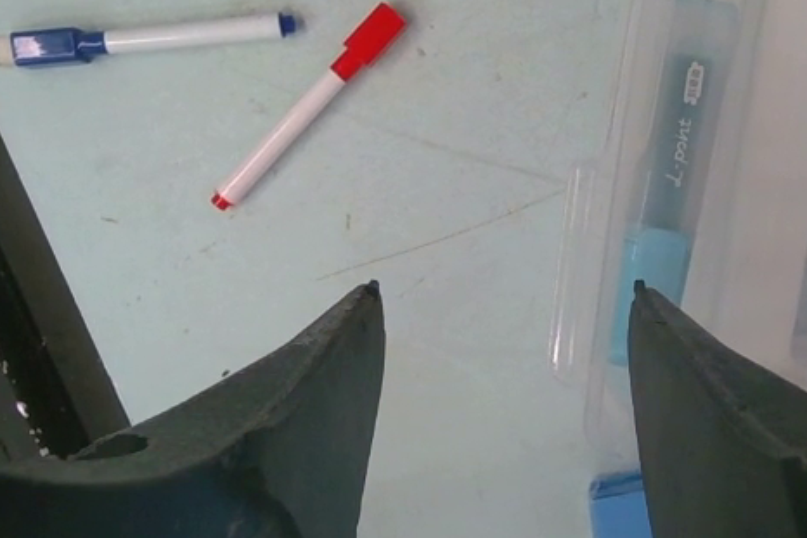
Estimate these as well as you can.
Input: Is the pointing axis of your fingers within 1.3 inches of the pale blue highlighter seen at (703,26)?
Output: no
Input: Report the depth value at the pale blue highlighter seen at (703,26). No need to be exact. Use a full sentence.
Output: Judging by eye, the pale blue highlighter seen at (703,26) is 9 inches from the camera.
